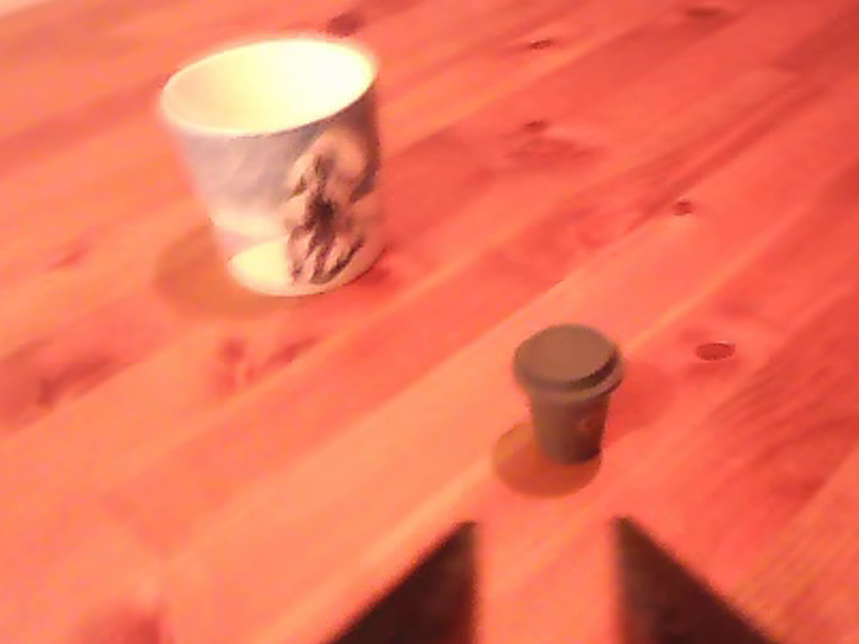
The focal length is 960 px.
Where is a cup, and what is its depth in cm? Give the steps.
Pixel: (299, 201)
Endpoints: (267, 40), (274, 294)
Apparent size = sqrt((274 - 267)**2 + (294 - 40)**2) = 254 px
Actual size ~ 11.0 cm
Distance = focal length * actual size / apparent size = 960 * 11.0 / 254 = 41.6 cm
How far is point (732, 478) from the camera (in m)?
0.32
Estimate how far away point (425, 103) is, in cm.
54.4
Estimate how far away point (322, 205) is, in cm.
38.5
